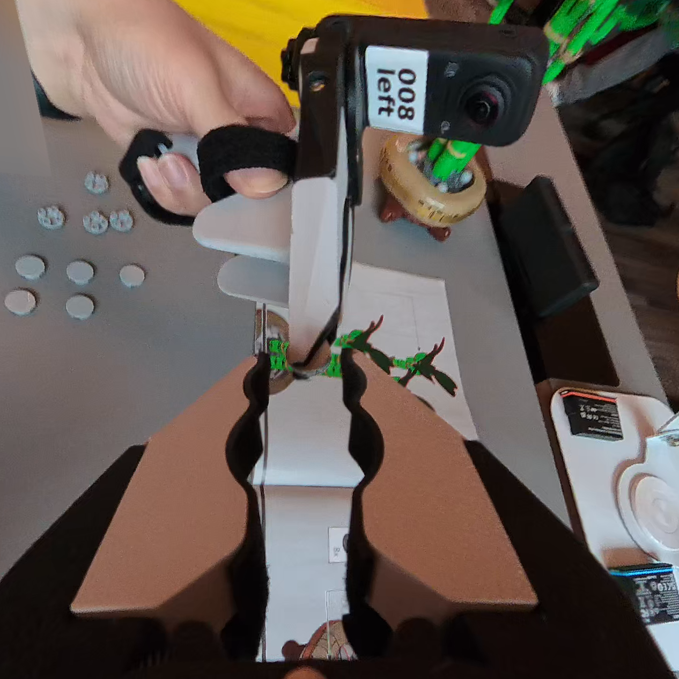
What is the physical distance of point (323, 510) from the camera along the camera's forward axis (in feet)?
0.872

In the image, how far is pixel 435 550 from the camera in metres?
0.069

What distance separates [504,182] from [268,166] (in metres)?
0.449

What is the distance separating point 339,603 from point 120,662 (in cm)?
22.8

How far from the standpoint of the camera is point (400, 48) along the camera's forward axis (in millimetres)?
217

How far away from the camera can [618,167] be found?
2.207 metres

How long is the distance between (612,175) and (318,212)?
2.490 meters

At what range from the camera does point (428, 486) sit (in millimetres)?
82

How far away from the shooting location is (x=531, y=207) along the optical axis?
0.461 metres

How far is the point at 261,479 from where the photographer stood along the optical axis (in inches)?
10.33

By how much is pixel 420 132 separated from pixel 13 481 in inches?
11.19

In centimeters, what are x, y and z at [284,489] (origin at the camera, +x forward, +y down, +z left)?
(26.5, 9.8, 3.6)

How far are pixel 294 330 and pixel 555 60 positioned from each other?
29.1 centimetres

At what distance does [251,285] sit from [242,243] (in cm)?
3.1

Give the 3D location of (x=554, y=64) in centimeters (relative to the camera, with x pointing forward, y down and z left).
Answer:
(32.7, -18.0, -14.1)

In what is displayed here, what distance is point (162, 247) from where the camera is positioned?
32.2 centimetres

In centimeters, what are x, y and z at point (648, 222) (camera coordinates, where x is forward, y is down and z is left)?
(222.5, -52.1, -143.8)

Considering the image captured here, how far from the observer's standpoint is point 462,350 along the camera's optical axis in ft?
1.279
